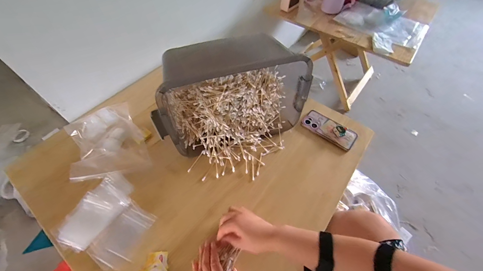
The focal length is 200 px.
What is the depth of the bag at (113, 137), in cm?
59.0
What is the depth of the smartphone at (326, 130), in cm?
63.6
